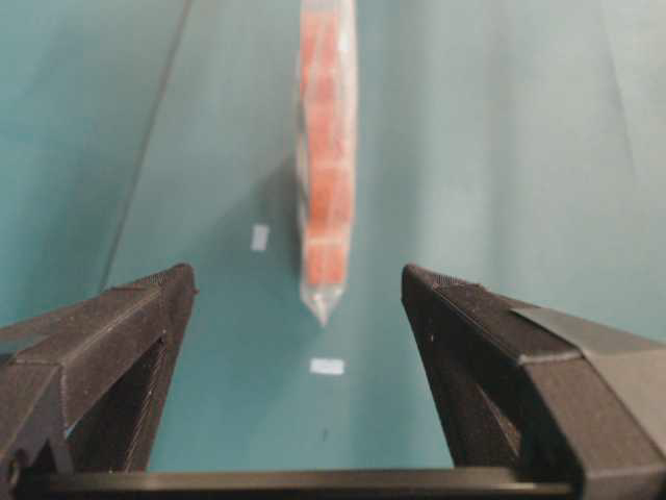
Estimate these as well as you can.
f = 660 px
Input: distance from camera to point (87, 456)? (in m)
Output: 0.114
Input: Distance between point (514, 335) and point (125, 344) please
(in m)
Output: 0.060
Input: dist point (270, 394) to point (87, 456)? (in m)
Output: 0.128
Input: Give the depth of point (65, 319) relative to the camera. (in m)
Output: 0.102
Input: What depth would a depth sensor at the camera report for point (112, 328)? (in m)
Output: 0.101
